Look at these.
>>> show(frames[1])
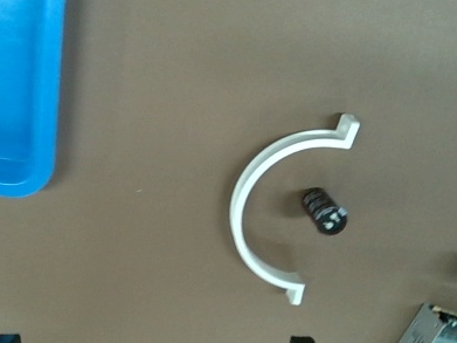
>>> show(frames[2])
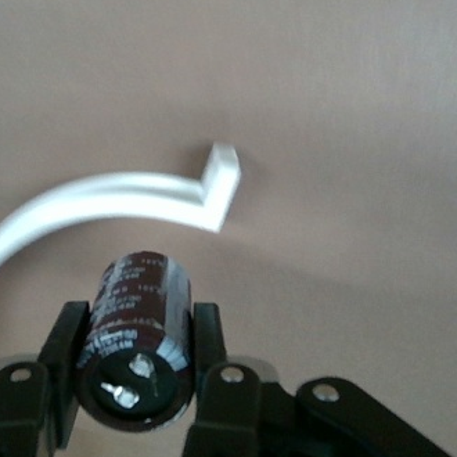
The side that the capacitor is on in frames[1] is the right.
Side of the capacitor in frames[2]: left.
